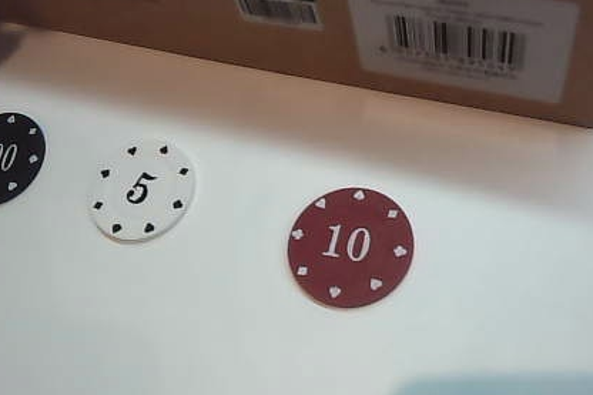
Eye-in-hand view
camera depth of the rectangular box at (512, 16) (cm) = 16
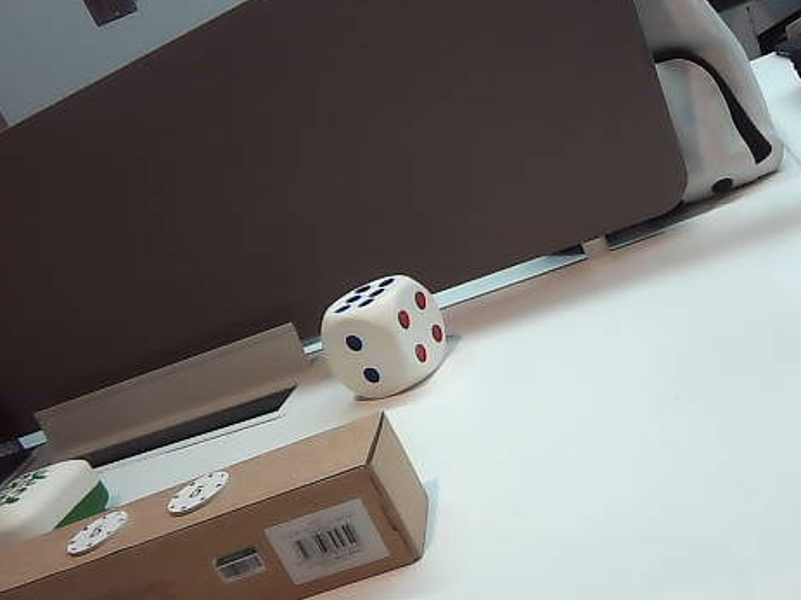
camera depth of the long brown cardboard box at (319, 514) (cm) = 43
